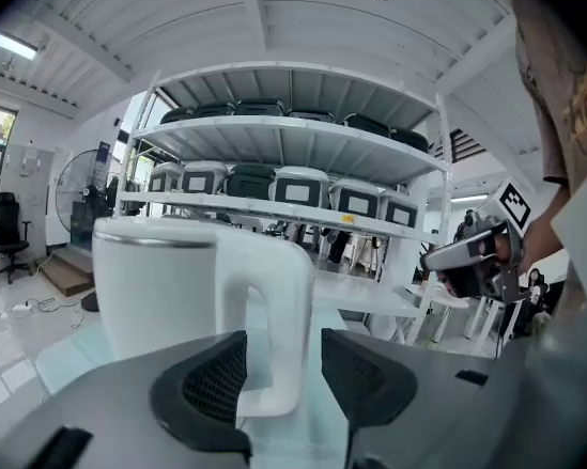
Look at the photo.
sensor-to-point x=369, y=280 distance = 1.32 meters
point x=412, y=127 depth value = 1.00 meters
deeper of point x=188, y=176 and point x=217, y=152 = Point x=217, y=152
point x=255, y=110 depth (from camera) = 0.79 meters
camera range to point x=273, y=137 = 0.87 meters
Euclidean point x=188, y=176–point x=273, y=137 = 0.57 meters
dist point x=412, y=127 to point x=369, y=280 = 1.31 meters
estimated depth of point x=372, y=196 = 0.89 meters
